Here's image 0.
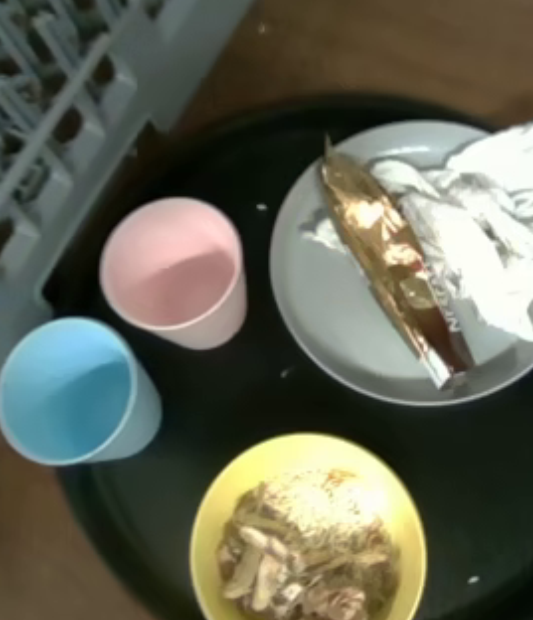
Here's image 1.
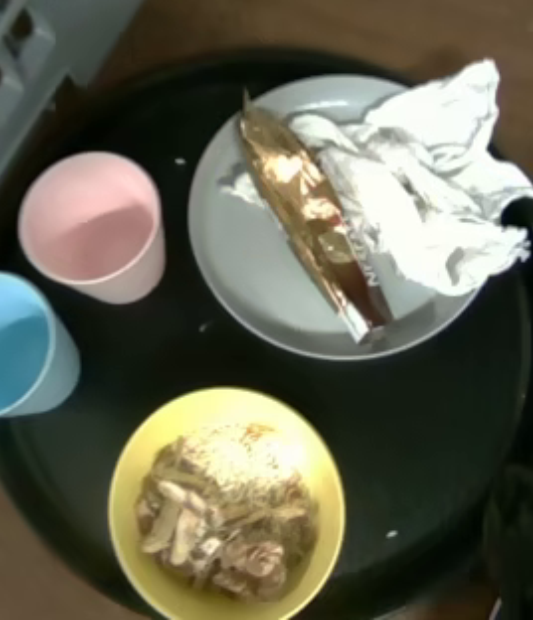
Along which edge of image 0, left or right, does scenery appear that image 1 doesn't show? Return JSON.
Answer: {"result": "left"}
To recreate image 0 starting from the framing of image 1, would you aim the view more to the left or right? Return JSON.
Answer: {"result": "left"}
